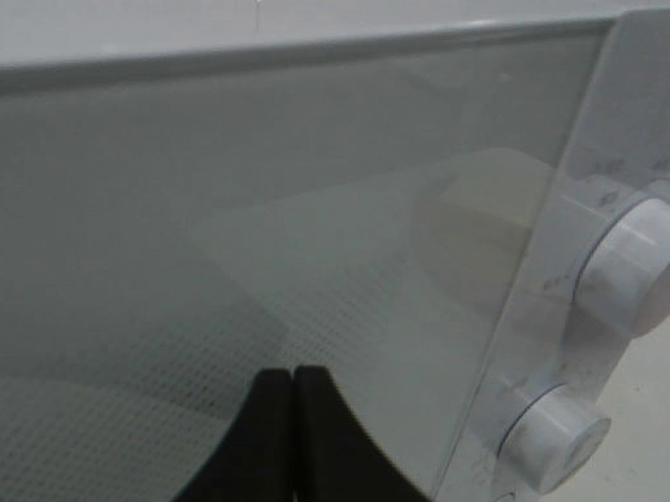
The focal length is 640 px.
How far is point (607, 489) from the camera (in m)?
0.342
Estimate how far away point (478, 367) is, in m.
0.180
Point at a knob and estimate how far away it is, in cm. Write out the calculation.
Position in the image: (558, 433)
Opposite edges: (520, 476), (587, 400)
Apparent size = √((587 - 520)² + (476 - 400)²) = 101 px
True size ≈ 3.3 cm
Depth = focal length · true size / apparent size = 640 · 3.3 / 101 = 20.9 cm
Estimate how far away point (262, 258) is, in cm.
10.9
